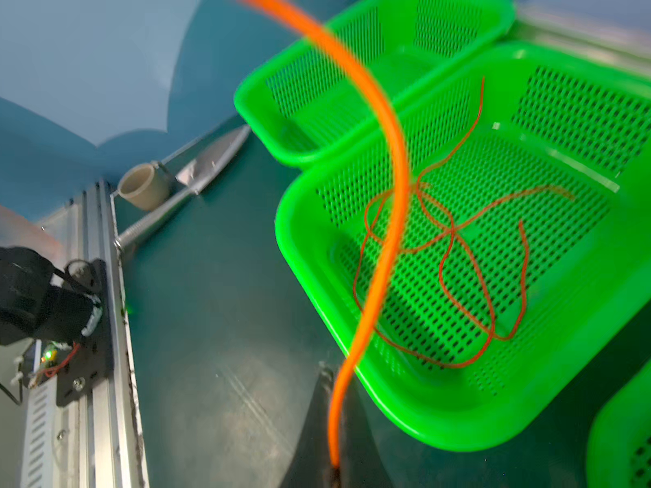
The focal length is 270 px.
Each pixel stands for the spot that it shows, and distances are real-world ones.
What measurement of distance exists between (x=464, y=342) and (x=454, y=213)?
0.486ft

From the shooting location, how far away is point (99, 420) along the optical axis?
1.145 ft

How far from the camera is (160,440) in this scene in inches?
12.58

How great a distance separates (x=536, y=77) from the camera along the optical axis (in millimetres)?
321

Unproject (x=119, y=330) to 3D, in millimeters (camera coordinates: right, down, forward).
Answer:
(-297, 114, 403)

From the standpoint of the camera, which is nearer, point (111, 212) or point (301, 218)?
point (301, 218)

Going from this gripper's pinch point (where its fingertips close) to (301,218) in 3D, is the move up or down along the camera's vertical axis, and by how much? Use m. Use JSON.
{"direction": "up", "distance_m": 0.074}

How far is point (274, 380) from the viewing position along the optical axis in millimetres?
316

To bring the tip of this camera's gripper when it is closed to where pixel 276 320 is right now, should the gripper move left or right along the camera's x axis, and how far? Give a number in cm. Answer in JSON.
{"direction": "left", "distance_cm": 6.3}

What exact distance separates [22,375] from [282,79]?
58.0 centimetres

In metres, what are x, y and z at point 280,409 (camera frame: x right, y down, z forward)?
(-0.048, 0.164, 0.301)

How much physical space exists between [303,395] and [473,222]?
272mm

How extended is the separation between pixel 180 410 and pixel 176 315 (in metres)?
0.115

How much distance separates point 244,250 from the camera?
41.4cm

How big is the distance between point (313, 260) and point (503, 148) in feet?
1.014

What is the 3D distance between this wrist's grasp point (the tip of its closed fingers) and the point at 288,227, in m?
0.202

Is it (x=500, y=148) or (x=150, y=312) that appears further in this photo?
(x=150, y=312)

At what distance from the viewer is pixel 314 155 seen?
0.310 meters

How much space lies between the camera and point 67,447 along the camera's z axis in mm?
341

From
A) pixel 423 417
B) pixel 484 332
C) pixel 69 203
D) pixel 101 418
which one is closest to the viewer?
pixel 423 417

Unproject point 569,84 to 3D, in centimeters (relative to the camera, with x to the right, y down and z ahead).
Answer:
(27.7, -16.9, 29.8)

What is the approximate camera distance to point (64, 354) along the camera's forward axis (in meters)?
0.394

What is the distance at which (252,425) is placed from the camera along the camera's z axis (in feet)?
0.989

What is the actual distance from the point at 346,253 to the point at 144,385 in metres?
0.299

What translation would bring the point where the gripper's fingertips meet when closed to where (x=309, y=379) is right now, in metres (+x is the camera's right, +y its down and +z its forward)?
(-0.018, 0.092, 0.210)

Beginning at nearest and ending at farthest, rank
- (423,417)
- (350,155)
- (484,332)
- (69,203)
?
1. (423,417)
2. (484,332)
3. (350,155)
4. (69,203)
